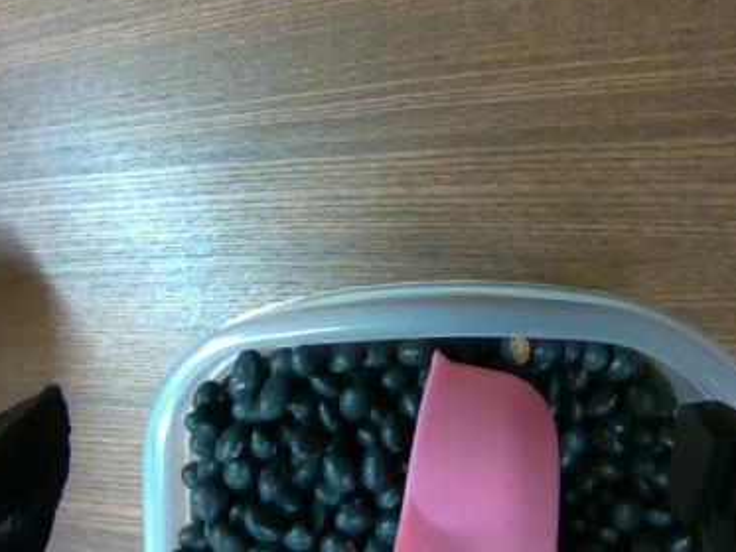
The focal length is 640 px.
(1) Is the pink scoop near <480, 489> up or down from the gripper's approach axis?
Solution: down
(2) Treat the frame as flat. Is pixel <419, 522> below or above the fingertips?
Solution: below
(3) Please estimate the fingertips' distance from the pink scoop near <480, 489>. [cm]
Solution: 6.0 cm
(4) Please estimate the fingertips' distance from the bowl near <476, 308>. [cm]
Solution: 6.4 cm
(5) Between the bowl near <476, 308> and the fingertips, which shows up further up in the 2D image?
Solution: the bowl near <476, 308>
